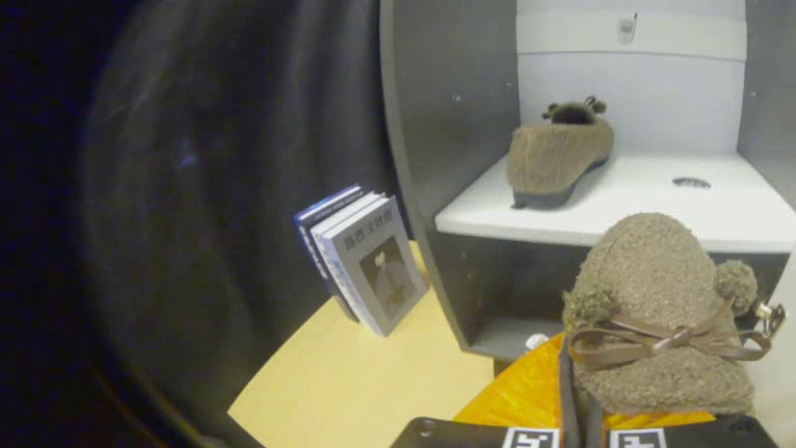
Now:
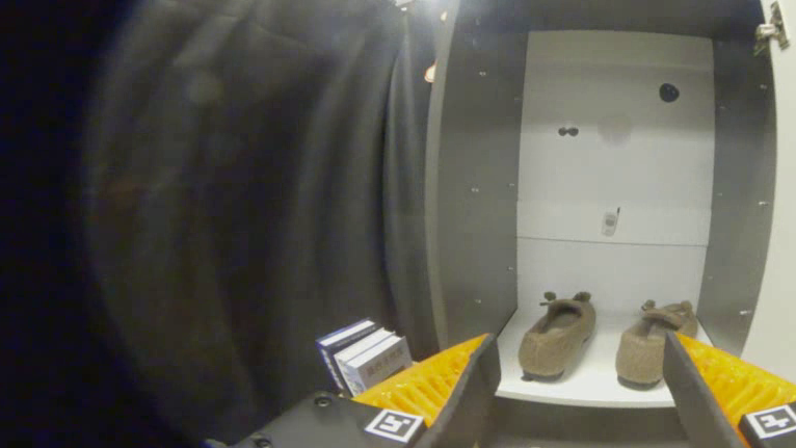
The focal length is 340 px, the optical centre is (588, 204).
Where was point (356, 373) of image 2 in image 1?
[332, 246]
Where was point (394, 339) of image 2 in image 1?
[381, 201]
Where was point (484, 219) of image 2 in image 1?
[467, 15]
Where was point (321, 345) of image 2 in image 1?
[298, 221]
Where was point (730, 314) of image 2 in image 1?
[789, 121]
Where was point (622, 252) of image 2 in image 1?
[644, 68]
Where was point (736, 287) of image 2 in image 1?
[790, 87]
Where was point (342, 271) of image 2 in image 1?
[340, 151]
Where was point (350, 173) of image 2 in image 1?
[344, 49]
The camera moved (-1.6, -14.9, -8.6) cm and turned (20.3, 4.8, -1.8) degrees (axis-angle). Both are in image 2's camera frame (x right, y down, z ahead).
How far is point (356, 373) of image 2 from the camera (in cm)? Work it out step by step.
Same point in image 1: (332, 246)
Lens distortion: too large to triangulate
Depth: about 40.6 cm
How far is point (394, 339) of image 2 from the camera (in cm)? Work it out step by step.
Same point in image 1: (381, 201)
Lens distortion: too large to triangulate
Depth: about 53.9 cm
